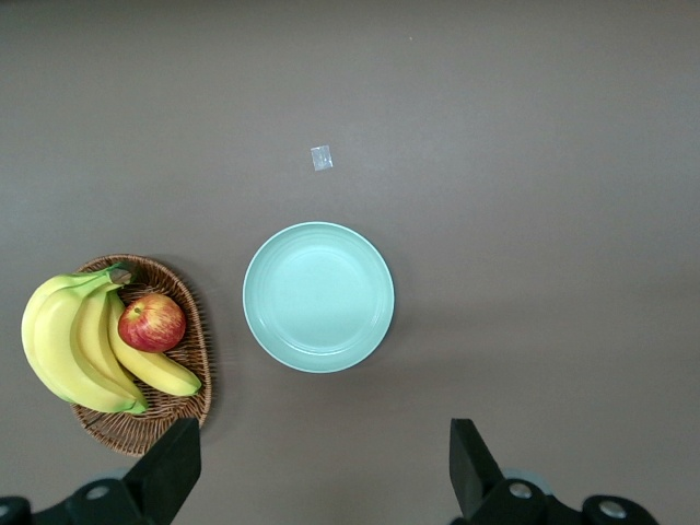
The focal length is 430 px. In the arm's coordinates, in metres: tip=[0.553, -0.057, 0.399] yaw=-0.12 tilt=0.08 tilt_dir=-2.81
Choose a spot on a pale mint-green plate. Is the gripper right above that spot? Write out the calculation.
Pale mint-green plate: pixel (317, 284)
Where the gripper would land: (368, 276)
Gap right in the picture ≈ -0.068 m
Gap up in the picture ≈ -0.010 m
Picture right, in the arm's axes = (cos(yaw), sin(yaw)) = (cos(-0.12), sin(-0.12)) = (0.993, -0.120)
Picture up, in the arm's axes = (-sin(yaw), cos(yaw)) = (0.120, 0.993)
Move = gap right × picture right + gap up × picture up = -0.068 × (0.993, -0.120) + (-0.010) × (0.120, 0.993) = (-0.069, -0.002) m
New position = tip + move = (0.553, -0.057) + (-0.069, -0.002) = (0.484, -0.059) m
Distance to move = √((-0.069)² + (-0.002)²) = 0.069 m
Lined up (within 0.02 m)? 0.069 ≥ 0.02, so no
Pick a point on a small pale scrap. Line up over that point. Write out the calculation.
Small pale scrap: pixel (319, 153)
Where the gripper would land: (368, 276)
Gap right in the picture ≈ -0.062 m
Gap up in the picture ≈ 0.161 m
Picture right, in the arm's axes = (cos(yaw), sin(yaw)) = (cos(-0.12), sin(-0.12)) = (0.993, -0.120)
Picture up, in the arm's axes = (-sin(yaw), cos(yaw)) = (0.120, 0.993)
Move = gap right × picture right + gap up × picture up = -0.062 × (0.993, -0.120) + 0.161 × (0.120, 0.993) = (-0.042, 0.167) m
New position = tip + move = (0.553, -0.057) + (-0.042, 0.167) = (0.511, 0.110) m
Distance to move = √((-0.042)² + 0.167²) = 0.172 m
Lined up already (within 0.02 m)? 0.172 ≥ 0.02, so no
